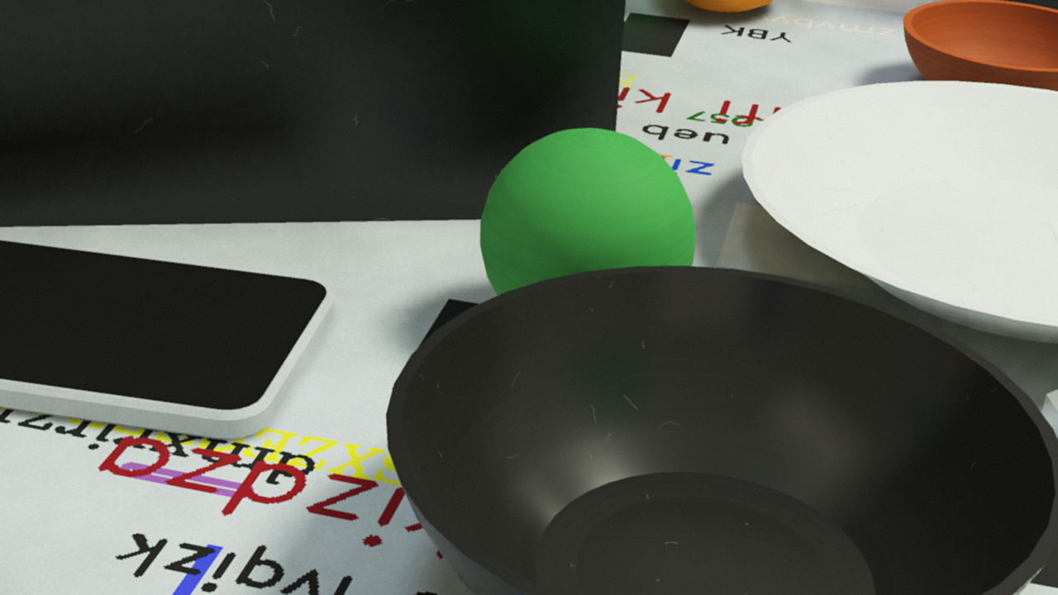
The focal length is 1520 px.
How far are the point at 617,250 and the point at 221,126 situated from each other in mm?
139

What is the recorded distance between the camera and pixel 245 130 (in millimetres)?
448

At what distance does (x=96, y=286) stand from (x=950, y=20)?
35.8cm

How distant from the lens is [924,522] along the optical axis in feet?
1.054

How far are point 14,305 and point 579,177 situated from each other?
0.496ft

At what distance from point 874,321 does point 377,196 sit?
176 mm

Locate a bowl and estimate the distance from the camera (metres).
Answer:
[985,41], 0.603 metres

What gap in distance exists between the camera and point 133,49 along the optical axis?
1.417 feet

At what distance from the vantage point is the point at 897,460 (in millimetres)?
335

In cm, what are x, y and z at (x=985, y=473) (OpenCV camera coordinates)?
(9.4, 3.6, 31.5)

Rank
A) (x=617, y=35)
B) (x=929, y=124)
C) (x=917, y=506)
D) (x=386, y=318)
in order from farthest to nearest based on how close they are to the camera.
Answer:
(x=929, y=124) → (x=617, y=35) → (x=386, y=318) → (x=917, y=506)

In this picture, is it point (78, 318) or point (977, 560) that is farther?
point (78, 318)

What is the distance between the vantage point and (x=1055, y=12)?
0.594 metres

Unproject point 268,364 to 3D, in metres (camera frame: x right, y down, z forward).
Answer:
(-0.064, 0.017, 0.376)

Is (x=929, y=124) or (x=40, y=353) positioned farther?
(x=929, y=124)

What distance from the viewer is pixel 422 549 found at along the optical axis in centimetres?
32.9

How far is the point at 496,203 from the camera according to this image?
0.388 metres

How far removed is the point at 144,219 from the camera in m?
0.458
